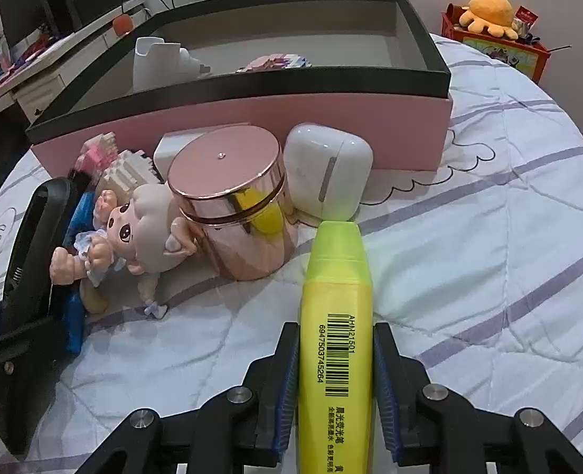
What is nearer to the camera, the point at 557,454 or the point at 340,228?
the point at 557,454

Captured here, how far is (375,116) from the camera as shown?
14.6cm

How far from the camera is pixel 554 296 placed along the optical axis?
110 millimetres

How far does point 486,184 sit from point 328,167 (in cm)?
9.0

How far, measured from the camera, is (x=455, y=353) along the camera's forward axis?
0.349 feet

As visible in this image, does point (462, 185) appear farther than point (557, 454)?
Yes

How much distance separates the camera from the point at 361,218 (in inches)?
5.99

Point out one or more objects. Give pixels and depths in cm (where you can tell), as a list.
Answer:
- quilted striped bed (499, 260): 12.6 cm
- desk (50, 70)
- yellow highlighter (336, 340): 10.4 cm
- pink box (288, 112): 15.1 cm

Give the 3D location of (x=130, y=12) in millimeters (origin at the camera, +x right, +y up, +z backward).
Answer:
(-668, 877, -942)

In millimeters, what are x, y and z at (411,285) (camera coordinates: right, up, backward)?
(49, -20, -127)

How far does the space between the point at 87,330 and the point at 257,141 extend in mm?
125

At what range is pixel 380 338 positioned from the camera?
0.101 m

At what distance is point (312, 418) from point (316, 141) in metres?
0.111

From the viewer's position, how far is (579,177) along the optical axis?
0.146 m

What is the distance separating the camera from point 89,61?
2.737ft

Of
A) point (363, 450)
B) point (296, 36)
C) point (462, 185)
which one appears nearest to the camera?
point (363, 450)

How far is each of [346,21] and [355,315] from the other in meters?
0.318

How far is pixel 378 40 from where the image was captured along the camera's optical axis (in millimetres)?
277
